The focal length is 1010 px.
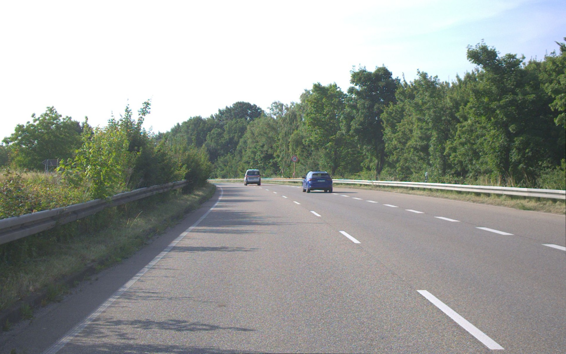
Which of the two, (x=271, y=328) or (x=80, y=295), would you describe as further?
(x=80, y=295)

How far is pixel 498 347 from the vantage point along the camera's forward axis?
879cm

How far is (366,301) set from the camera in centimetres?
1178

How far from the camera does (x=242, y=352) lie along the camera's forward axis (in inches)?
332

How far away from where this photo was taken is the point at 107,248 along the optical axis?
663 inches

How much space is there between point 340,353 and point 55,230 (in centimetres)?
747

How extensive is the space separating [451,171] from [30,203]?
52.9m

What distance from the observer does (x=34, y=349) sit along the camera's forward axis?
881cm

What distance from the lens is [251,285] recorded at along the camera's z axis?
13.4 m

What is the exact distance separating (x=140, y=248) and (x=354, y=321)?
8816 millimetres

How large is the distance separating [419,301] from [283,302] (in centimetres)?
159

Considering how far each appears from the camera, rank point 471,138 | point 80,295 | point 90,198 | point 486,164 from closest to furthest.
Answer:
point 80,295 < point 90,198 < point 486,164 < point 471,138

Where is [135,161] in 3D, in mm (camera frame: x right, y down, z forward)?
(-3604, -296, 25055)

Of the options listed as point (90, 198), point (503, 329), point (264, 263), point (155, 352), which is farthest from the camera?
point (90, 198)

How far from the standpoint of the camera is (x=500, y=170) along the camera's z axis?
49665 millimetres

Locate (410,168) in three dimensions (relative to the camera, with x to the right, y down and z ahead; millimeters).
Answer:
(9825, -373, 76780)

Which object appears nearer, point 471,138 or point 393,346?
point 393,346

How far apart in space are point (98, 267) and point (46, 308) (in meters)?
3.43

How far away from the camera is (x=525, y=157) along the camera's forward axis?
51540 millimetres

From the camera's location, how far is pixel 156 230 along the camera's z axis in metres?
22.7

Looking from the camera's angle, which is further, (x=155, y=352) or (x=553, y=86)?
(x=553, y=86)

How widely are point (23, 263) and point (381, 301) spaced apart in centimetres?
485

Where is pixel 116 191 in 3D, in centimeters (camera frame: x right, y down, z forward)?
(-327, 35, 1998)
